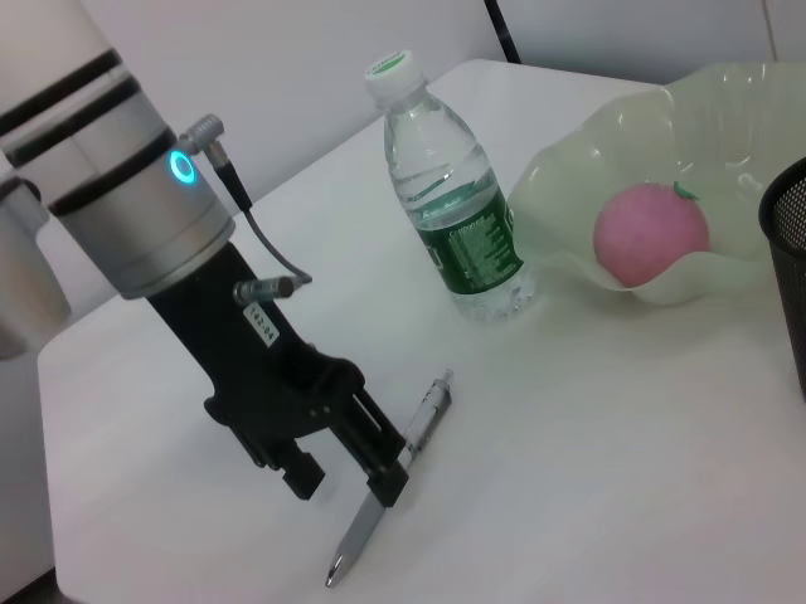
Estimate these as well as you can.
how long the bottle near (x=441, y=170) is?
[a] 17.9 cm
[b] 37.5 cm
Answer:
a
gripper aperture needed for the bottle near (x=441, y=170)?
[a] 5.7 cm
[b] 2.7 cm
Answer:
a
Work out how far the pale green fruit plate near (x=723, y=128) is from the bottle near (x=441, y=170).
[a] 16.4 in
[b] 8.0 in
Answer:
b
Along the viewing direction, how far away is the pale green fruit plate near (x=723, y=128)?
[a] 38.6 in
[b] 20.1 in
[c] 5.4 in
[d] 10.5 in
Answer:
b
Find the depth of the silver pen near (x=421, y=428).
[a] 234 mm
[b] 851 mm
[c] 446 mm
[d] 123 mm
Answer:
c
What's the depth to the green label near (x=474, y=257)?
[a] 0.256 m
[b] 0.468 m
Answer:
b
